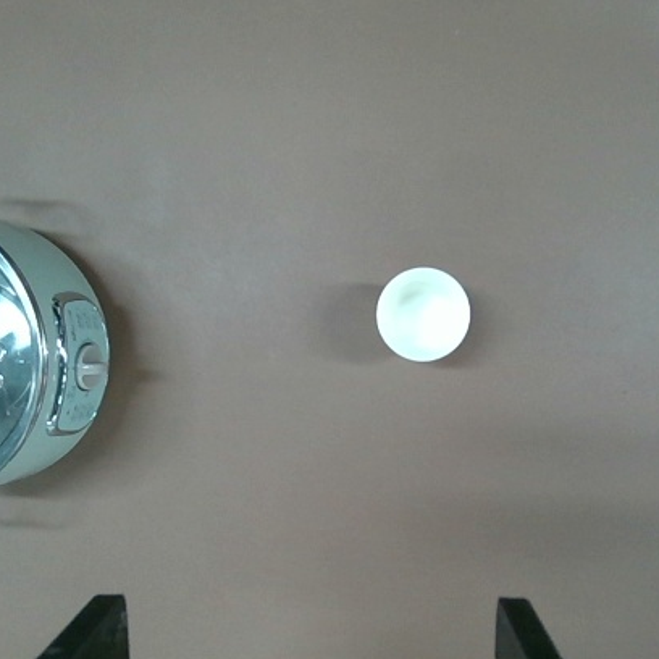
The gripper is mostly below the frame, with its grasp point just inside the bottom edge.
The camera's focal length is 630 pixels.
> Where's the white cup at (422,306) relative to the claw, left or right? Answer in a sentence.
The white cup at (422,306) is positioned to the gripper's right.
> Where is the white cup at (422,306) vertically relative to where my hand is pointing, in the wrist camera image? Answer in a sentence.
In the gripper's frame, the white cup at (422,306) sits relative to its pointing line, up or down, at 10.5 cm up.
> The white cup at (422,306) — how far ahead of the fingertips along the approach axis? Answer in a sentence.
The approach depth from the fingertips to the white cup at (422,306) is about 38.4 cm.
